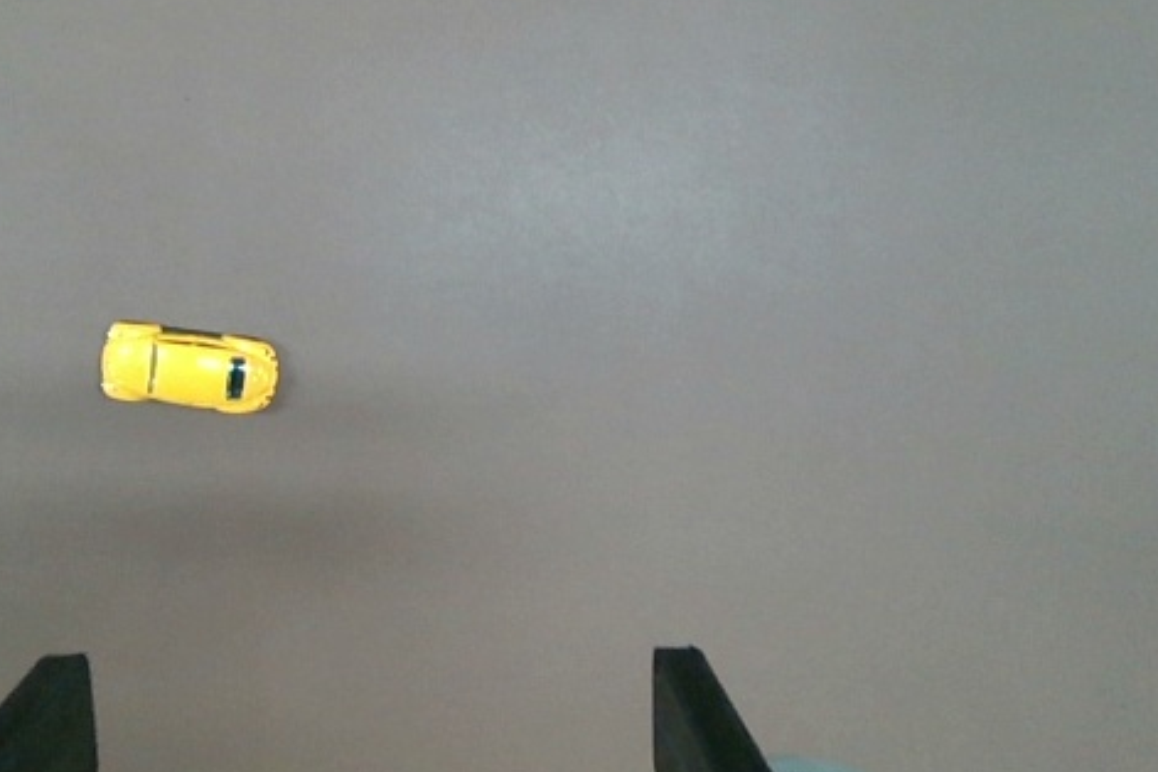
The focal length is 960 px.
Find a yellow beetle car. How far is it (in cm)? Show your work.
Location: (178, 365)
Edge pixels: (101, 357), (277, 378)
Span in pixels = √((277 - 101)² + (378 - 357)²) = 177 px
Actual span ≈ 10.4 cm
Distance = focal length · actual span / span in pixels = 960 · 10.4 / 177 = 56.4 cm
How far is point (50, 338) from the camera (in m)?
0.590
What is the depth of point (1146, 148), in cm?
58.0
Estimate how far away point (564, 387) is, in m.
0.590
